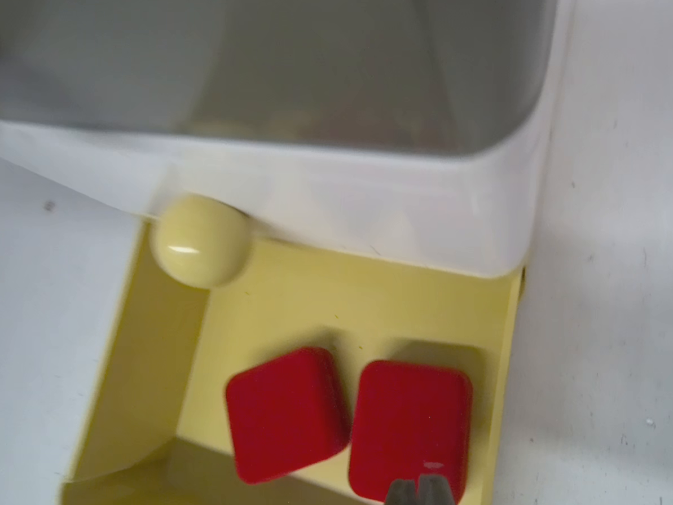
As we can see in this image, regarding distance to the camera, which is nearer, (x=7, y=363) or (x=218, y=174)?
(x=218, y=174)

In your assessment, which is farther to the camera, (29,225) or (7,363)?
(29,225)

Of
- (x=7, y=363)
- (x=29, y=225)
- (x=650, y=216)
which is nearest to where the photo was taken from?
(x=650, y=216)

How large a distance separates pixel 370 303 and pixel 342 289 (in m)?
0.019

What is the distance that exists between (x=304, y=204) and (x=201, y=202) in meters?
0.039

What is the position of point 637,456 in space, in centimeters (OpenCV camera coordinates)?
(13.3, 8.4, 14.6)

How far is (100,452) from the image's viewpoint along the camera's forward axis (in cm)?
20.6

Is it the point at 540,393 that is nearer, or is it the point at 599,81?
the point at 540,393

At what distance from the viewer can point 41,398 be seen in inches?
11.56

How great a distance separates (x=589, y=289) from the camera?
0.171 metres

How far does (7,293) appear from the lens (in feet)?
1.106

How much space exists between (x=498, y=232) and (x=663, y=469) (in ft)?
0.473

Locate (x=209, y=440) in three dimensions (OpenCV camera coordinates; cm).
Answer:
(-7.2, 10.4, 22.9)

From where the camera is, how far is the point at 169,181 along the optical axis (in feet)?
0.400

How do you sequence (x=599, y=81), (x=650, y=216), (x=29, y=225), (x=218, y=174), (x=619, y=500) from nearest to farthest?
(x=218, y=174) < (x=619, y=500) < (x=650, y=216) < (x=599, y=81) < (x=29, y=225)

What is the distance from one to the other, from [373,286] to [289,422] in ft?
0.260

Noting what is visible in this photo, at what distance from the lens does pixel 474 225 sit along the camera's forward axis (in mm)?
88

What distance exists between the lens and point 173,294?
0.230 m

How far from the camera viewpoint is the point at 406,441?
6.30 inches

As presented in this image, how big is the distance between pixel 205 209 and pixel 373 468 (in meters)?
0.121

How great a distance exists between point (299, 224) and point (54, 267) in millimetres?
283

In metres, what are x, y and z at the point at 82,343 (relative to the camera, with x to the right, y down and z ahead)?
(-0.176, 0.061, 0.292)

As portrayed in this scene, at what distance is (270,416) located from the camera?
19.2 cm
